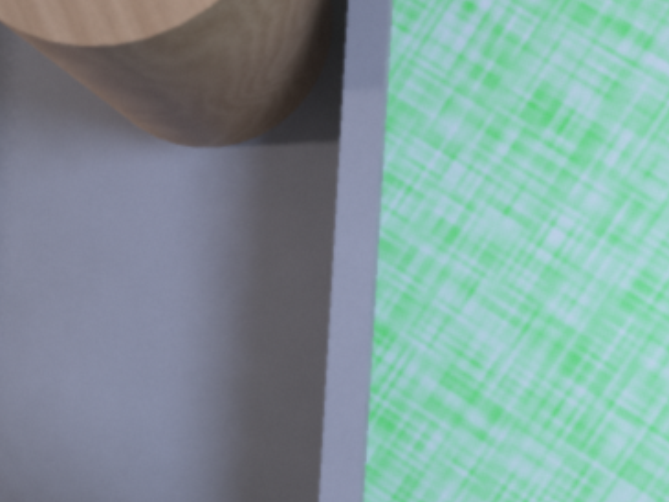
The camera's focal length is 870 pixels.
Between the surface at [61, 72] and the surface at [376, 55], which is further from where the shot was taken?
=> the surface at [61, 72]
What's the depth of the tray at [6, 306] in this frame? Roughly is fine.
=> 17 centimetres
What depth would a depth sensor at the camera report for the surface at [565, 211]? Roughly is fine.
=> 17 centimetres
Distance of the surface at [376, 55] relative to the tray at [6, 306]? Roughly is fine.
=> 9 centimetres
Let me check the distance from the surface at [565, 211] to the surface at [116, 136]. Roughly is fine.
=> 9 centimetres
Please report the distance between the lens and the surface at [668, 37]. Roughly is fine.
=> 17 centimetres
